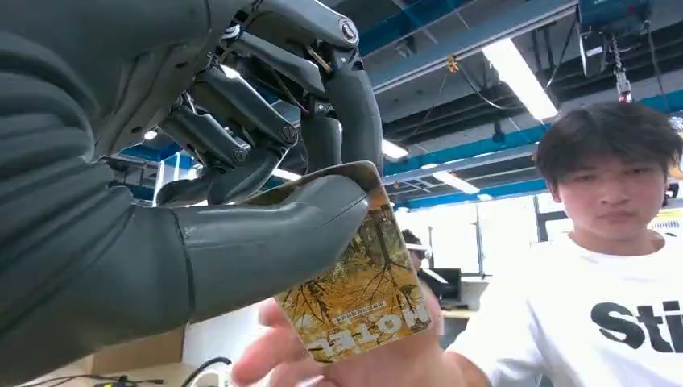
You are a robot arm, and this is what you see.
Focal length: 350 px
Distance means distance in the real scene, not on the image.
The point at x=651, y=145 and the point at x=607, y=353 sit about 32.8cm from each other.
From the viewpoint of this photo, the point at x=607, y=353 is 53.4cm away.
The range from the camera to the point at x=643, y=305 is 54.9cm.
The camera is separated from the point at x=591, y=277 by 60.0cm.
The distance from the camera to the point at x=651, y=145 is 52.5cm.
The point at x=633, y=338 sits 53.2cm from the camera.
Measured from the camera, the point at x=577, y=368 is 54.3cm away.
